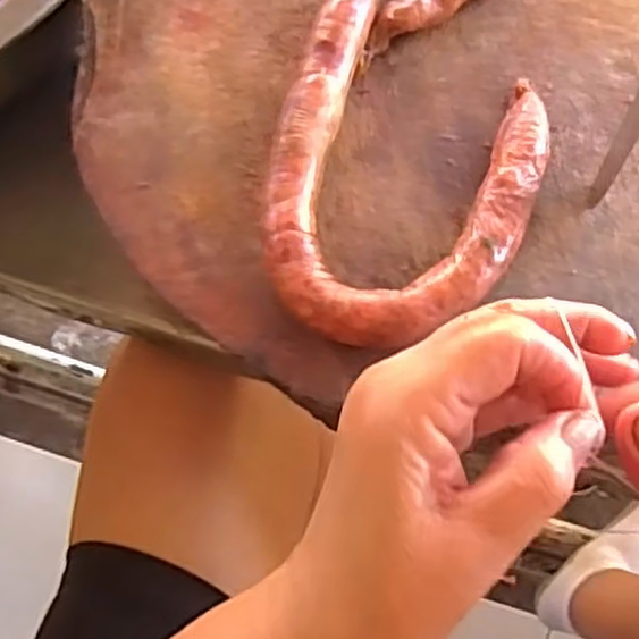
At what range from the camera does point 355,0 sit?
407 mm

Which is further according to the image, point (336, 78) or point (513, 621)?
point (513, 621)

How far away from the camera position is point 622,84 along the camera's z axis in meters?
0.399

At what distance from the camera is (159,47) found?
1.430 ft

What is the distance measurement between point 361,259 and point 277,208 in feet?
0.151

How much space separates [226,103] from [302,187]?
0.074 meters

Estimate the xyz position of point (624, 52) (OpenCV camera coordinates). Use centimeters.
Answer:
(16.1, -14.1, 40.7)

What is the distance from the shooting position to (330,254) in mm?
385

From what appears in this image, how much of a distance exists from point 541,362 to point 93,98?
293mm

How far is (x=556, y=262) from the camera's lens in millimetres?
375

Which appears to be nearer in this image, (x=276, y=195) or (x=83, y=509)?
(x=276, y=195)

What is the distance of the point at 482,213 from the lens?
0.369 meters

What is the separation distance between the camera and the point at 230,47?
43.0 cm

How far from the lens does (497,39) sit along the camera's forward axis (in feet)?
1.380

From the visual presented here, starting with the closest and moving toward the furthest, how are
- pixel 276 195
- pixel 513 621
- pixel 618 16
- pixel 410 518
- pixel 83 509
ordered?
pixel 410 518
pixel 276 195
pixel 618 16
pixel 83 509
pixel 513 621

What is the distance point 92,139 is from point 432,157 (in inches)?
6.75

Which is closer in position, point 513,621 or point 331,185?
point 331,185

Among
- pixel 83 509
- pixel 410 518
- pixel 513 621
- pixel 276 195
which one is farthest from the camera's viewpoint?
pixel 513 621

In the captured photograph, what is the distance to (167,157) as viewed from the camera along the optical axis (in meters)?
0.416

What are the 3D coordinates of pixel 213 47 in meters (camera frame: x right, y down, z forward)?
(-0.054, -0.144, 0.431)

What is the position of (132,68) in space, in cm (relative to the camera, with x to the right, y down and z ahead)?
(-9.6, -13.2, 43.3)

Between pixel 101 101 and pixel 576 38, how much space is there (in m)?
0.250

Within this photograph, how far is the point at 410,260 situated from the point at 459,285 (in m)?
0.036
